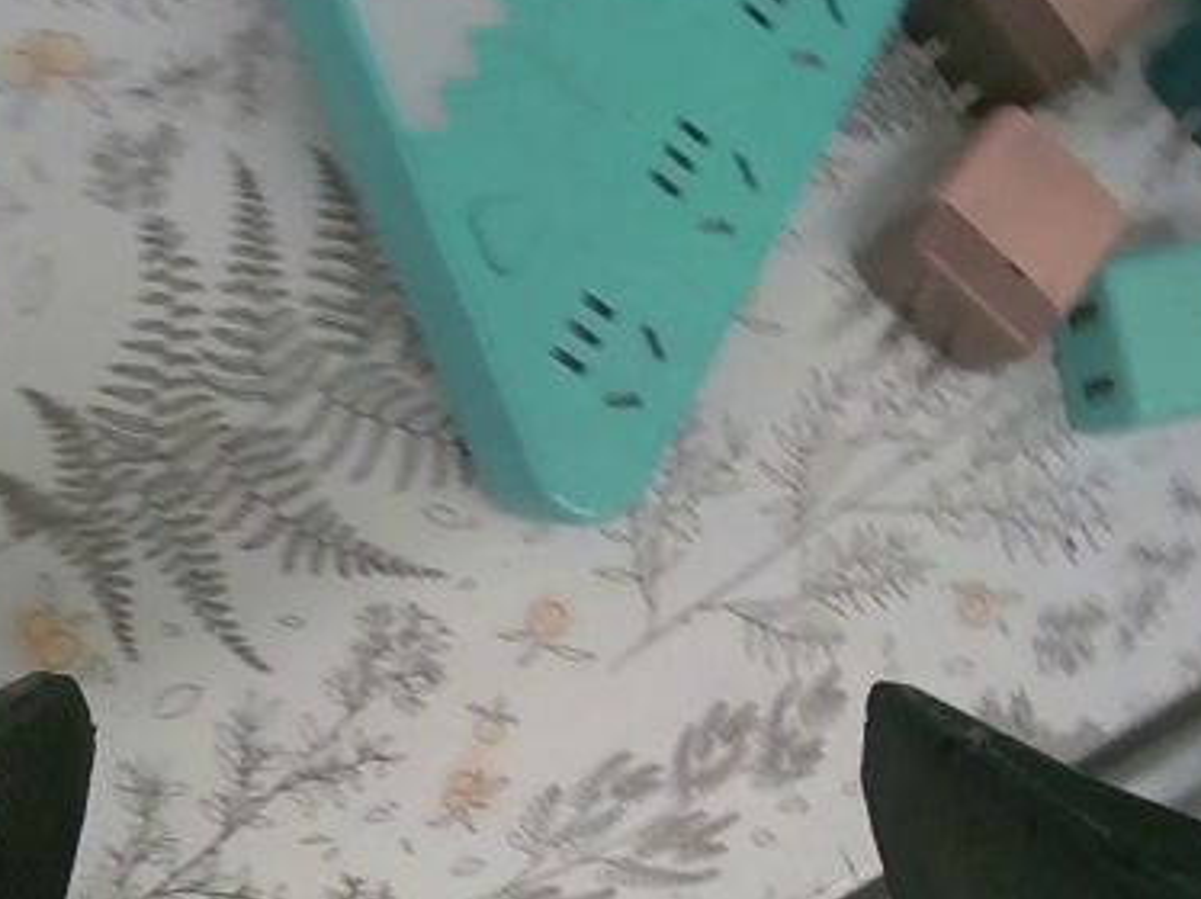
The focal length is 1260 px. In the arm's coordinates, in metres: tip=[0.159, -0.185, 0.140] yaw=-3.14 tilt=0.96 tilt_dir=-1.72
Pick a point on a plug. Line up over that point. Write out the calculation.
Plug: at (990, 261)
Going straight down, the gripper lands at: (350, 673)
Error right in the picture ~ 0.137 m
Error up in the picture ~ 0.092 m
Picture right, in the arm's axes = (cos(yaw), sin(yaw)) = (cos(-3.14), sin(-3.14)) = (-1.000, -0.002)
Picture up, in the arm's axes = (-sin(yaw), cos(yaw)) = (0.002, -1.000)
Move = error right * picture right + error up * picture up = 0.137 * (-1.000, -0.002) + 0.092 * (0.002, -1.000) = (-0.137, -0.092) m
New position = tip + move = (0.159, -0.185) + (-0.137, -0.092) = (0.022, -0.277) m
Distance to move = sqrt((-0.137)**2 + (-0.092)**2) = 0.165 m
Already lined up (within 0.02 m)? 0.165 >= 0.02, so no
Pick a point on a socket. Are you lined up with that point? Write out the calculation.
Socket: at (589, 75)
Going straight down, the gripper lands at: (350, 673)
Error right in the picture ~ 0.040 m
Error up in the picture ~ 0.119 m
Picture right, in the arm's axes = (cos(yaw), sin(yaw)) = (cos(-3.14), sin(-3.14)) = (-1.000, -0.002)
Picture up, in the arm's axes = (-sin(yaw), cos(yaw)) = (0.002, -1.000)
Move = error right * picture right + error up * picture up = 0.040 * (-1.000, -0.002) + 0.119 * (0.002, -1.000) = (-0.040, -0.119) m
New position = tip + move = (0.159, -0.185) + (-0.040, -0.119) = (0.119, -0.304) m
Distance to move = sqrt((-0.040)**2 + (-0.119)**2) = 0.126 m
Lined up (within 0.02 m)? 0.126 >= 0.02, so no
